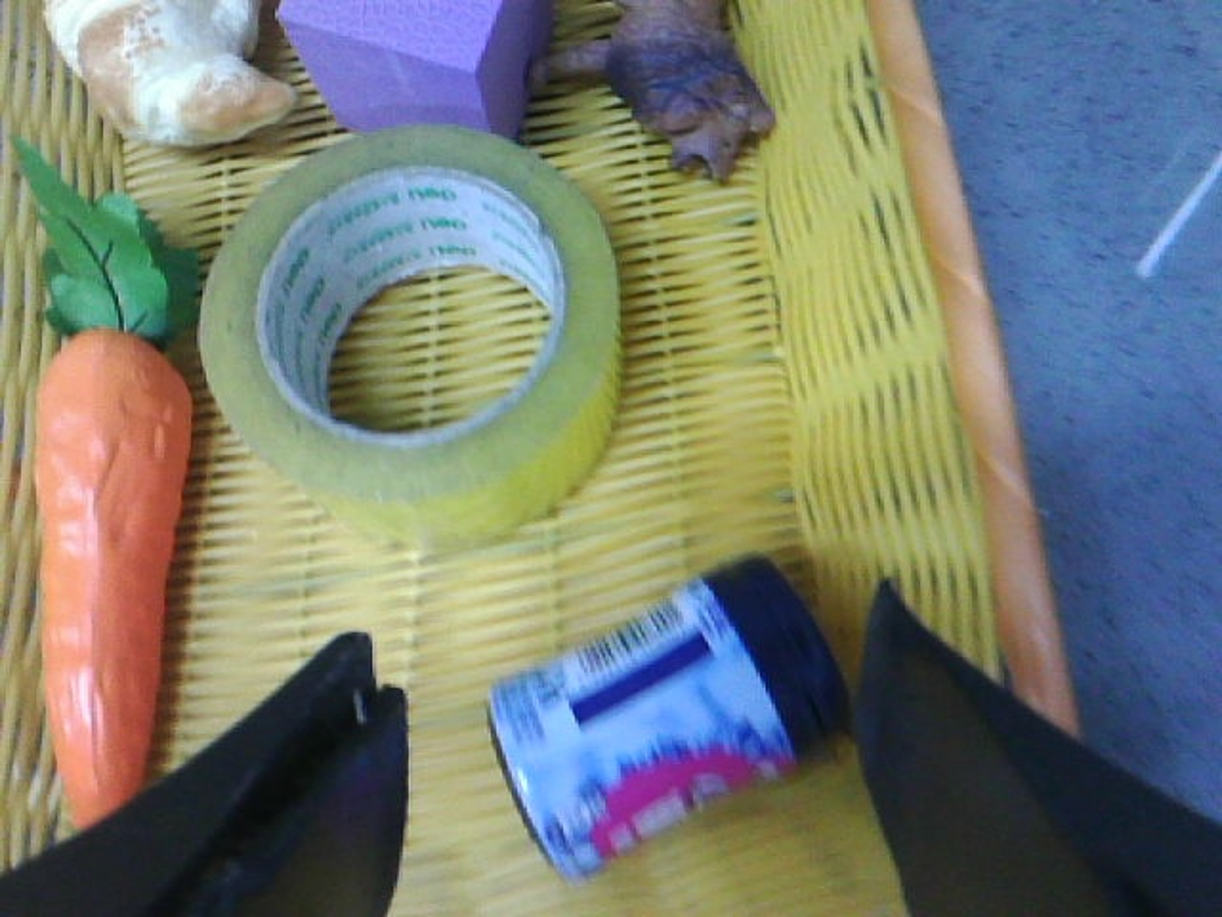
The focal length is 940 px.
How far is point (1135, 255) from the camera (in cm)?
30.0
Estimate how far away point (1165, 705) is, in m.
0.256
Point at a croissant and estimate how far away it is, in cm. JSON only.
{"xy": [163, 67], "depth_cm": 29.0}
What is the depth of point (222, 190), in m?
0.323
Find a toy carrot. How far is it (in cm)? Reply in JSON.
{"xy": [111, 447], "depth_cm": 26.1}
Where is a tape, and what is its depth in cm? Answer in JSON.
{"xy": [392, 205], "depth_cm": 27.4}
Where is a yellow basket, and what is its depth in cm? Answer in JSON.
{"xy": [816, 419], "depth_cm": 27.2}
